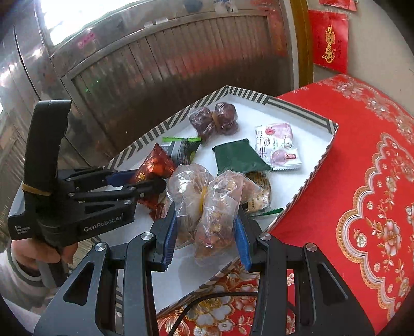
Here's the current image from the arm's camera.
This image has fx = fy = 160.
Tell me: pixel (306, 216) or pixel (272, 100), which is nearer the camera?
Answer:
pixel (306, 216)
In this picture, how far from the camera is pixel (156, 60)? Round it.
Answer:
30 cm
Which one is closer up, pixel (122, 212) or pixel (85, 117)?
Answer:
pixel (122, 212)
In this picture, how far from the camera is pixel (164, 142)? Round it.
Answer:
22 cm
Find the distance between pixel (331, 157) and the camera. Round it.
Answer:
16 cm
